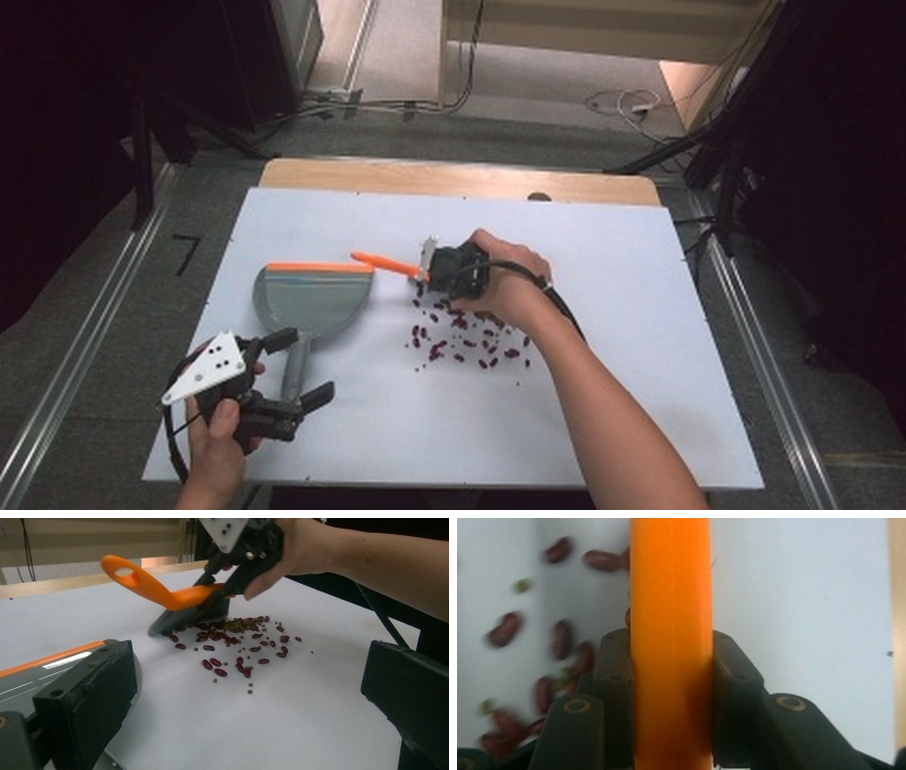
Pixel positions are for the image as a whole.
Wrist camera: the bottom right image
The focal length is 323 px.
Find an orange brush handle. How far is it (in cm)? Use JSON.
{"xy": [672, 629], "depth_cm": 7.6}
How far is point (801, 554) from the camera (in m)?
0.198
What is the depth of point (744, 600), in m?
0.179
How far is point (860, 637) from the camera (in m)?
0.231
